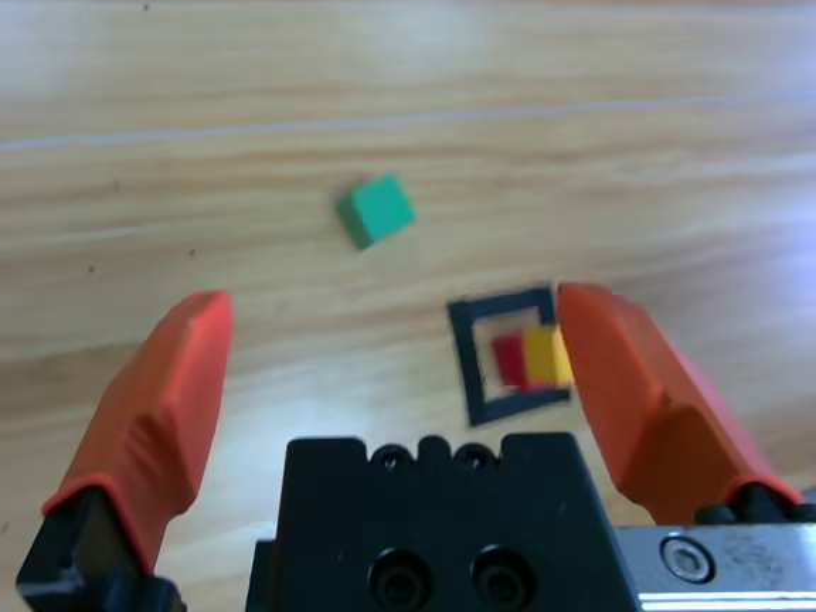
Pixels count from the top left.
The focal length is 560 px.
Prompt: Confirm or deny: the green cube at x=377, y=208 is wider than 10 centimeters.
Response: No.

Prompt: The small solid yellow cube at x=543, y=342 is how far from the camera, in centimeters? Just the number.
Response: 40.0

